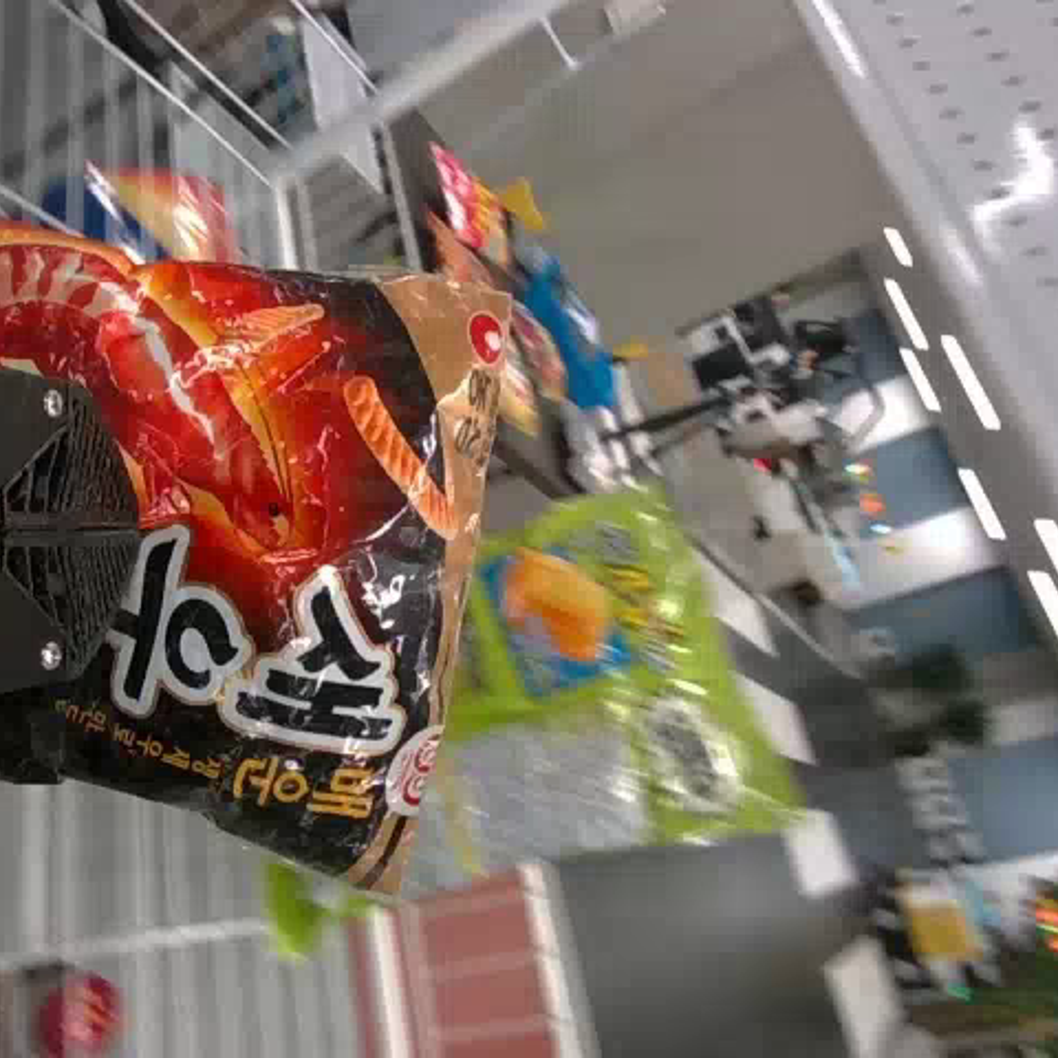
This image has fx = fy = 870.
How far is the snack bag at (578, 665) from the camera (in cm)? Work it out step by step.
Actual size ≈ 14.2 cm
Edge pixels: (526, 530), (647, 840)
Size in pixels = √((647 − 526)² + (840 − 530)²) = 333 px
Distance from the camera = focal length × actual size / size in pixels = 870 × 14.2 / 333 = 37.1 cm
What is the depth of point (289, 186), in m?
0.661
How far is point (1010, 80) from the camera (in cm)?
37.1
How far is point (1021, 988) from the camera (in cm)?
577.5
